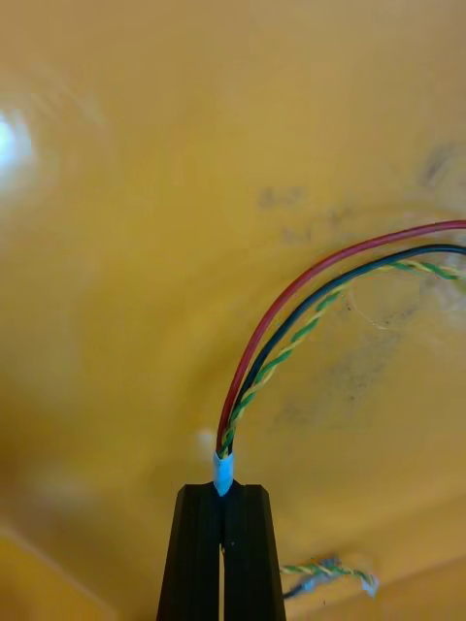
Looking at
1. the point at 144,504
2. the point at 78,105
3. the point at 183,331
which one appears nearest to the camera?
the point at 78,105

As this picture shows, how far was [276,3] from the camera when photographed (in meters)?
0.07

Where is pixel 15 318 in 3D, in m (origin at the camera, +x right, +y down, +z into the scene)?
(-0.052, 0.002, 0.094)

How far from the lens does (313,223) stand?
0.09 meters

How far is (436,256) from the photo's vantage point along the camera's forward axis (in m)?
0.10

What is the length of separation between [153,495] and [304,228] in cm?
9.7

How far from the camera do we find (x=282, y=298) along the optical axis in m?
0.10

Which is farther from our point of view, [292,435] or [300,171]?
[292,435]

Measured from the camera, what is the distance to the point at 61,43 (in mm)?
71

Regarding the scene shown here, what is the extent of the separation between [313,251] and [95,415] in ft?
0.25

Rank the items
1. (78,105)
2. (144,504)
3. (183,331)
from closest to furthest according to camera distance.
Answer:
(78,105), (183,331), (144,504)

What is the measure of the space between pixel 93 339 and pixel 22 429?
0.04 meters

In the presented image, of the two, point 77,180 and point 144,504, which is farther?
point 144,504

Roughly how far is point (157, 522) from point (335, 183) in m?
0.12

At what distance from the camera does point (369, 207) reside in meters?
0.09

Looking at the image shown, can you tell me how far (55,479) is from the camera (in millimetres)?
119

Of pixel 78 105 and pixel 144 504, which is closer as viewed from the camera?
pixel 78 105

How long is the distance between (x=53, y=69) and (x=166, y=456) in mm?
103

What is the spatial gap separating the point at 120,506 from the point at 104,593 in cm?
5.1

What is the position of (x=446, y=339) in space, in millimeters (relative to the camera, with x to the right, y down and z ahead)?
(62, 8, 106)

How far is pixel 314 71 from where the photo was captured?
3.00 inches

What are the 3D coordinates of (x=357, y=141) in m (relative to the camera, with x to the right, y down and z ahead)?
(0.029, -0.037, 0.083)

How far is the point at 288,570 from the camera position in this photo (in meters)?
0.15
